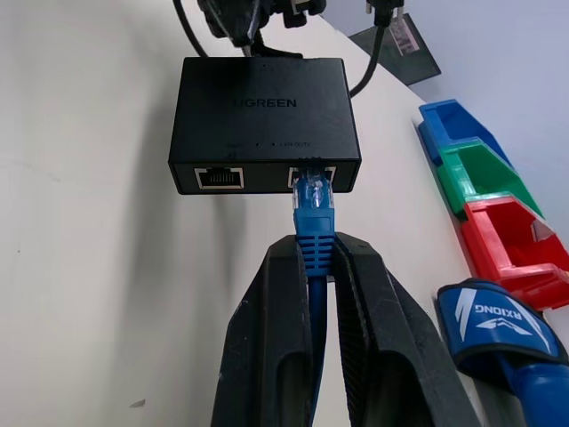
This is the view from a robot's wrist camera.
From the lens, the small black box seen at 263,106 is about 5.2 inches away.
The spot at pixel 270,84 lies at roughly 5.5 inches from the camera.
Measured from the camera, the spot at pixel 233,268 sits behind the spot at pixel 302,219 by 4.1 inches.
The spot at pixel 99,178 has a depth from the camera of 7.2 inches.
Between the spot at pixel 510,309 and the spot at pixel 306,113, the more distant from the lens is the spot at pixel 510,309.
